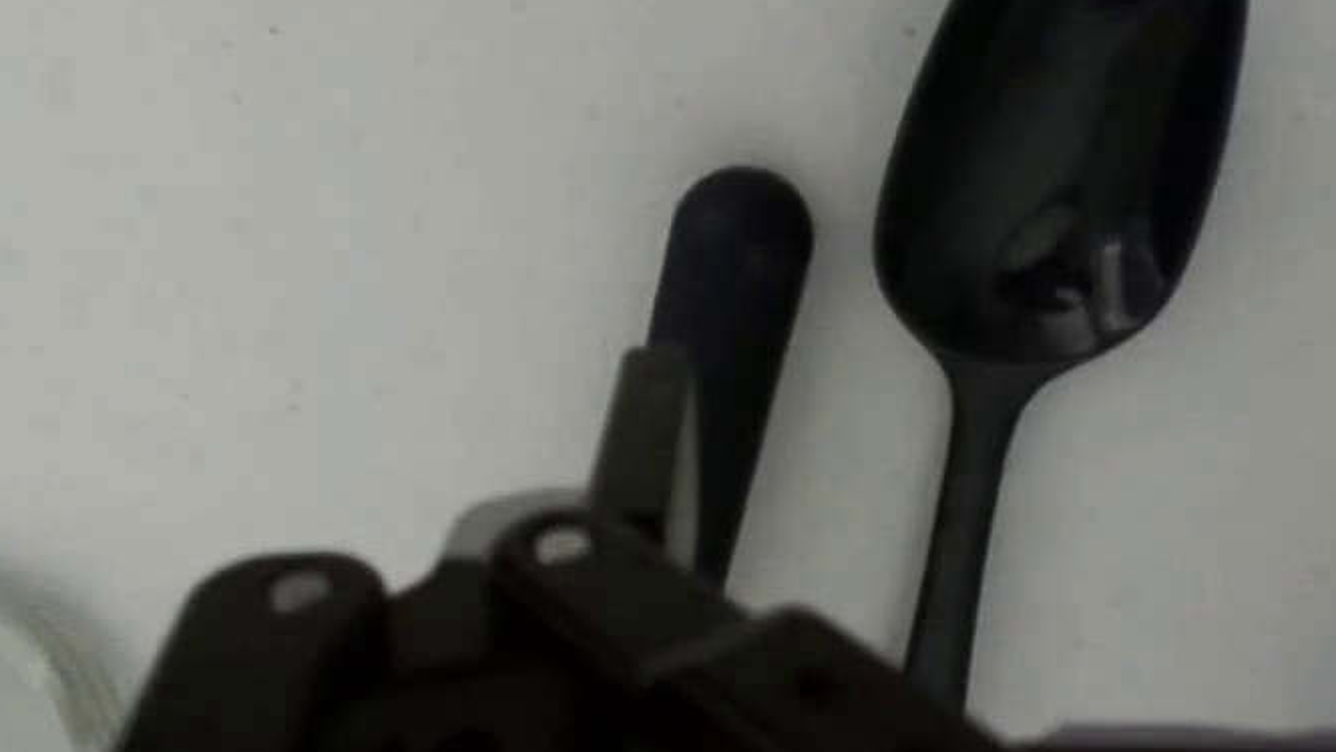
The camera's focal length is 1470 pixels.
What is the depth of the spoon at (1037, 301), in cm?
22.7
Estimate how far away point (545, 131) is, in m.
0.248
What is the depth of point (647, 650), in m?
0.099
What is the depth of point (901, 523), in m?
0.274
